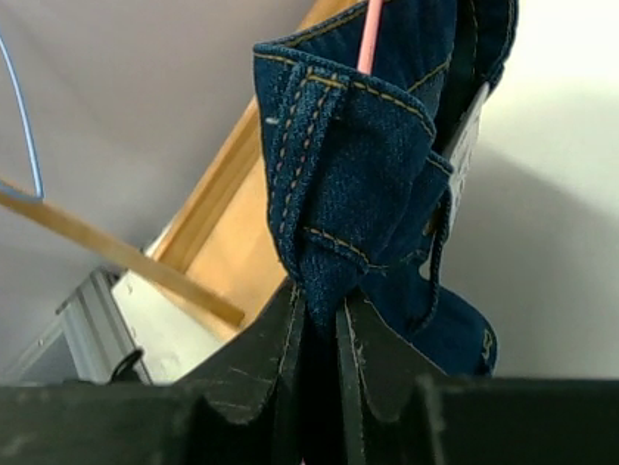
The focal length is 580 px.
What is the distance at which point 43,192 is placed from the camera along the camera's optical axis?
2.450ft

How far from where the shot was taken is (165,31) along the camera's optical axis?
714mm

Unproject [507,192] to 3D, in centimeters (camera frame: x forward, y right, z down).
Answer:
(55.4, 19.1, -3.9)

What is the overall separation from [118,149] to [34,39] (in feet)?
0.576

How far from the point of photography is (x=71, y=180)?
29.81 inches

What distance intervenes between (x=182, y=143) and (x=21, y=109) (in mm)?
212

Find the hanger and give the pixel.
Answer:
(12, 81)

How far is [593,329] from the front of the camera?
1.513 ft

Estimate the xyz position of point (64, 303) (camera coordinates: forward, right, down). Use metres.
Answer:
(0.865, -0.361, 0.104)

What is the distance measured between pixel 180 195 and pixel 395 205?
29.93 inches

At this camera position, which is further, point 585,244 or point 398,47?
point 585,244

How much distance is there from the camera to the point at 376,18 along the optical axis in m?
0.154

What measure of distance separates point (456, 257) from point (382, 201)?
44.4 cm

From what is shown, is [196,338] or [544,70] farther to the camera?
[196,338]

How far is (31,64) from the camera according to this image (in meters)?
0.651

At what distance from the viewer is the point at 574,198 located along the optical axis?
51.5 centimetres

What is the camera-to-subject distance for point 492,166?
0.576m

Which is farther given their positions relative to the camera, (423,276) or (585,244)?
(585,244)
